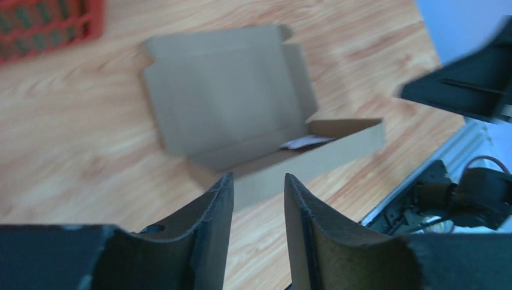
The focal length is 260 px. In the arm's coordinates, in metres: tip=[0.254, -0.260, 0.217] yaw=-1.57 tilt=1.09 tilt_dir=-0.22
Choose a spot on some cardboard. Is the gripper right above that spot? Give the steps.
Cardboard: pixel (233, 99)
Where the gripper would land: (195, 182)
Gap right in the image ≈ 0.048 m
Gap up in the image ≈ 0.118 m
Image right, in the arm's axes = (cos(yaw), sin(yaw)) = (cos(-1.57), sin(-1.57)) = (0.001, -1.000)
Image up, in the arm's axes = (-sin(yaw), cos(yaw)) = (1.000, 0.001)
Move = gap right × image right + gap up × image up = 0.048 × (0.001, -1.000) + 0.118 × (1.000, 0.001) = (0.118, -0.048) m
Goal = tip + move = (0.254, -0.260) + (0.118, -0.048) = (0.372, -0.308) m
Distance to move = √(0.118² + (-0.048)²) = 0.127 m
Lined up (within 0.02 m)? 0.127 ≥ 0.02, so no
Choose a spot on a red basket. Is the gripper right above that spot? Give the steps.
Red basket: pixel (45, 25)
Where the gripper would land: (195, 182)
Gap right in the image ≈ -0.151 m
Gap up in the image ≈ 0.134 m
Image right, in the arm's axes = (cos(yaw), sin(yaw)) = (cos(-1.57), sin(-1.57)) = (0.001, -1.000)
Image up, in the arm's axes = (-sin(yaw), cos(yaw)) = (1.000, 0.001)
Move = gap right × image right + gap up × image up = -0.151 × (0.001, -1.000) + 0.134 × (1.000, 0.001) = (0.134, 0.151) m
Goal = tip + move = (0.254, -0.260) + (0.134, 0.151) = (0.388, -0.109) m
Distance to move = √(0.134² + 0.151²) = 0.202 m
Lined up (within 0.02 m)? 0.202 ≥ 0.02, so no
